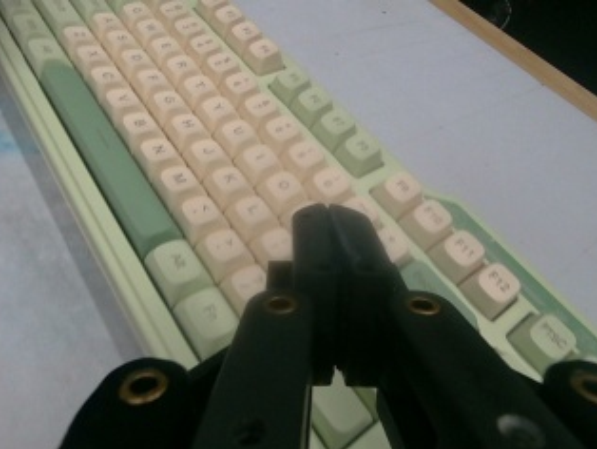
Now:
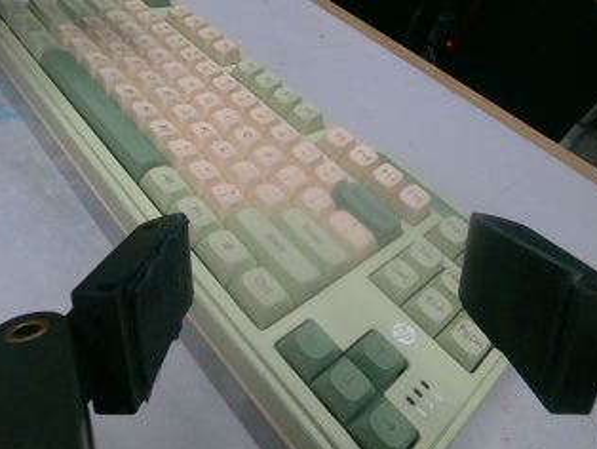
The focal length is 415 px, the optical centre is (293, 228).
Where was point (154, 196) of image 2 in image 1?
[161, 284]
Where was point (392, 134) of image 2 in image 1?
[465, 151]
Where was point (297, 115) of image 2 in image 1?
[349, 151]
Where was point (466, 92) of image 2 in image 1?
[557, 78]
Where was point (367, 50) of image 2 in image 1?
[439, 28]
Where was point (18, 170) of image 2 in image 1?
[9, 226]
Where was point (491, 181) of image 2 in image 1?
[589, 217]
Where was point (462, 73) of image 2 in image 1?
[542, 28]
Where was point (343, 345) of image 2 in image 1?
out of view
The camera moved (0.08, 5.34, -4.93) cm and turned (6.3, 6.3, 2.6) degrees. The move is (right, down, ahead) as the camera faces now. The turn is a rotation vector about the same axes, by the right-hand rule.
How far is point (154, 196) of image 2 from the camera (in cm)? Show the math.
Same point in image 1: (161, 284)
Lens distortion: small
Without the rotation = (161, 284) rotated by (-6.3, -6.3, -2.6) degrees = (109, 342)
Parallax in y = 342 − 196 = 146 px
Pixels from centre = 342 − 228 = 114 px
Depth = (focal length × move down − pixels from centre × move ahead) ÷ parallax = (415 × 5.34 − 114 × (-4.93)) ÷ 146 = (2216.1 − (-562.02)) ÷ 146 = 2778.12 ÷ 146 = 19.0 cm
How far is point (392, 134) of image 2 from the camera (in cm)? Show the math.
Same point in image 1: (465, 151)
Lens distortion: small
Without the rotation = (465, 151) rotated by (-6.3, -6.3, -2.6) degrees = (409, 193)
Parallax in y = 193 − 134 = 59 px
Pixels from centre = 193 − 228 = -35 px
Depth = (focal length × move down − pixels from centre × move ahead) ÷ parallax = (415 × 5.34 − (-35) × (-4.93)) ÷ 59 = (2216.1 − 172.55) ÷ 59 = 2043.55 ÷ 59 = 34.6 cm
